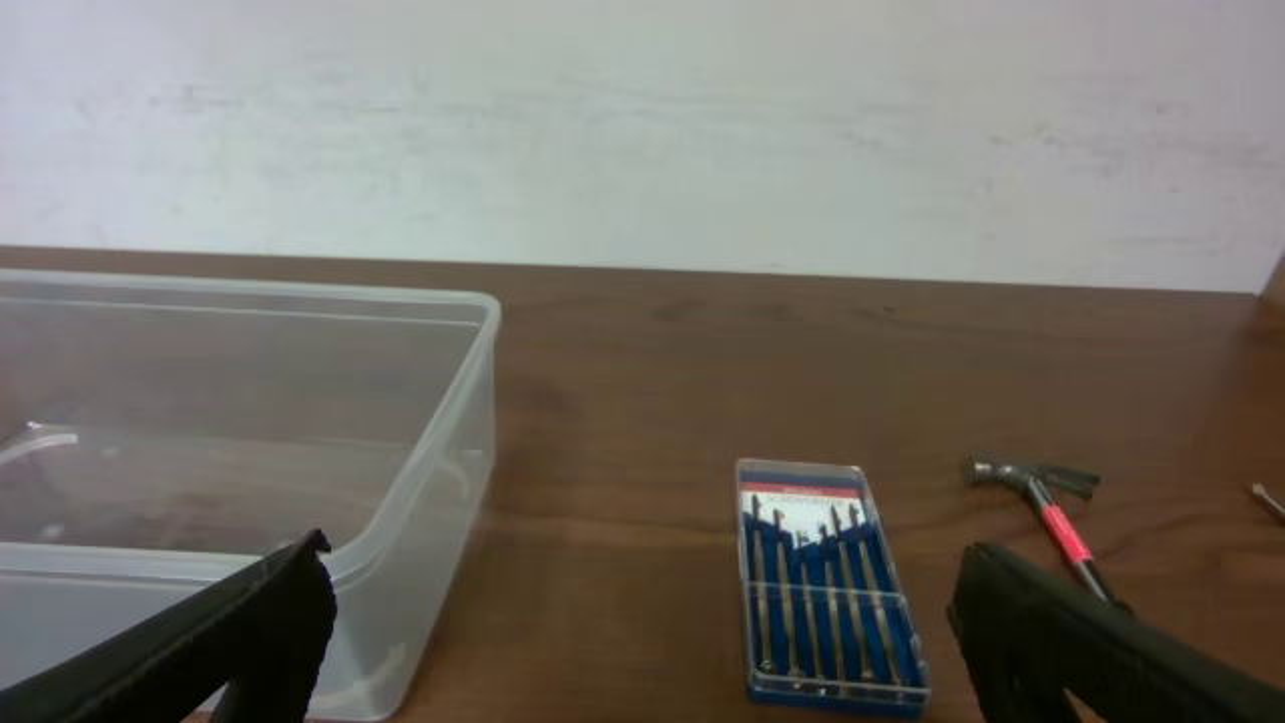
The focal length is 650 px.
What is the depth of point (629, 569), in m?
0.31
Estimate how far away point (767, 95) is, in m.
0.54
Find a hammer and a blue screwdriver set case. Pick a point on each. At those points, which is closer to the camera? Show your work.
Hammer: at (1024, 478), depth ≈ 35.9 cm
Blue screwdriver set case: at (832, 639), depth ≈ 26.8 cm
Comparison: 26.8 < 35.9
Closer to the camera: blue screwdriver set case
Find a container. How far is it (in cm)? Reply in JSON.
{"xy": [237, 412], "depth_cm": 37.1}
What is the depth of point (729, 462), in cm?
37.9
